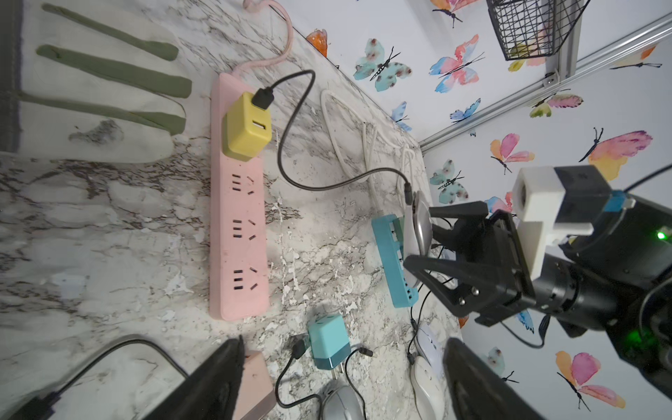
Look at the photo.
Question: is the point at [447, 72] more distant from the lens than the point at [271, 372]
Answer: yes

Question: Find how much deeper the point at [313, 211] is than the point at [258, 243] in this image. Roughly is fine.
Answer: approximately 11 cm

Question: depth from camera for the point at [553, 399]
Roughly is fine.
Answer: approximately 58 cm

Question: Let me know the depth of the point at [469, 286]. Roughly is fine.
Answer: approximately 20 cm

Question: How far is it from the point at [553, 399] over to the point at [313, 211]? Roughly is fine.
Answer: approximately 75 cm

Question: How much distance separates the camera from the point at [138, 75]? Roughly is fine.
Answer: approximately 20 cm

